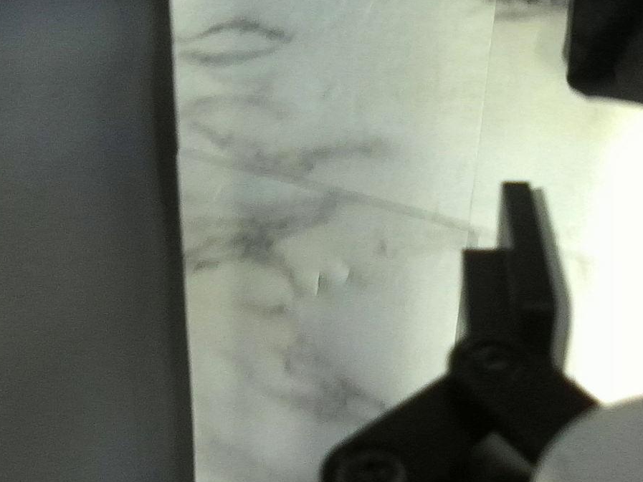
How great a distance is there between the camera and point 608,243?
296mm

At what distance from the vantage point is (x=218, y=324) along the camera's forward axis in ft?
1.417

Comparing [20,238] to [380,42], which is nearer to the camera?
[380,42]

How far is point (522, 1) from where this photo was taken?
0.278m

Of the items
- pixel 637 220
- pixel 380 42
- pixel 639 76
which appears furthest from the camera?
pixel 380 42

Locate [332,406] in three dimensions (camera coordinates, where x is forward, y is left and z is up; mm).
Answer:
(411, -7, -87)

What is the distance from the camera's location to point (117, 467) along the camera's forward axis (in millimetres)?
477

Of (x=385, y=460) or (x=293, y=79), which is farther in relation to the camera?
(x=293, y=79)

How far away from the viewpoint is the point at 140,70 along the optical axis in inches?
15.43

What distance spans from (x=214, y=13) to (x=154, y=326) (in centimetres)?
19.3

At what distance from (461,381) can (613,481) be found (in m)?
0.033

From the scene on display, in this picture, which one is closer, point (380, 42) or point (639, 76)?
point (639, 76)

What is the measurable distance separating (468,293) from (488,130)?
0.644 feet

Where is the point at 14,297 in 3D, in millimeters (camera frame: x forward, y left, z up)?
(376, 137, -25)

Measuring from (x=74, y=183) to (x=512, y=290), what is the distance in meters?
0.310

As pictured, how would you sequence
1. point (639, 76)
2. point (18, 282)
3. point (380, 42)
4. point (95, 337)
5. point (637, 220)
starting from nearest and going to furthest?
point (639, 76), point (637, 220), point (380, 42), point (18, 282), point (95, 337)

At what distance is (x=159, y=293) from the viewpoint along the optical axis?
0.458m

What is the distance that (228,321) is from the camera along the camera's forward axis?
0.426 m

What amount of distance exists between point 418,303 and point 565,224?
0.274ft

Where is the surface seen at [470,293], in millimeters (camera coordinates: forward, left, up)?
(121, -24, -8)

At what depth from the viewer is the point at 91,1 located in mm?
358

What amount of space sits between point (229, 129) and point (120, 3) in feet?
0.248

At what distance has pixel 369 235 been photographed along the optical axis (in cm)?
35.7
